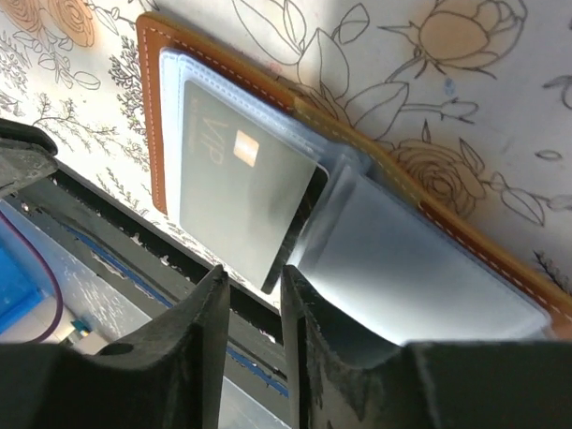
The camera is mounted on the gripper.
Quick one: how much further out is the surface at column 254, row 200 than the surface at column 513, row 115?
Options: 1.6 cm | 2.9 cm | 10.0 cm | 5.4 cm
5.4 cm
i need the depth for the surface at column 544, row 76
Options: 3.8 cm | 1.8 cm | 8.1 cm
8.1 cm
Between the surface at column 488, row 41 and the surface at column 186, row 287, which is nearer the lens?
Options: the surface at column 186, row 287 | the surface at column 488, row 41
the surface at column 488, row 41
